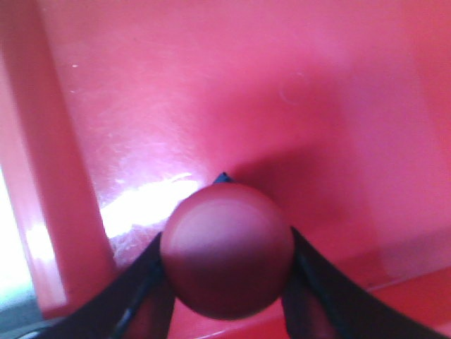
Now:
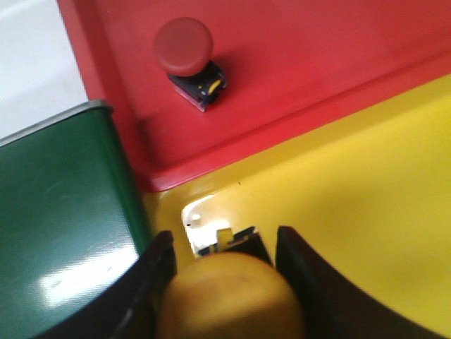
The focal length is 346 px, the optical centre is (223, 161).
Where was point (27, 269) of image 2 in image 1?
out of view
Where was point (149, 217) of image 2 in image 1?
out of view
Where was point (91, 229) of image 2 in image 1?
out of view
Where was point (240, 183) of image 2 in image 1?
out of view
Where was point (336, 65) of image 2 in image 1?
out of view
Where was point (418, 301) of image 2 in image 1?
out of view
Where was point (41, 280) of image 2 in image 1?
out of view
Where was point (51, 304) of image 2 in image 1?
out of view
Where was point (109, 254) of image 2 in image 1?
out of view
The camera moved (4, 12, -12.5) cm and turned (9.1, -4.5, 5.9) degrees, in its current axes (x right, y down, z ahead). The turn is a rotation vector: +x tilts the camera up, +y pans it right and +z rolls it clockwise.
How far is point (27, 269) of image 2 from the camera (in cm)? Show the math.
Same point in image 1: out of view, so can't triangulate
Depth ~ 20.9 cm
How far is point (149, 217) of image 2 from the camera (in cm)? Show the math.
Same point in image 1: out of view, so can't triangulate
Depth ~ 22.6 cm
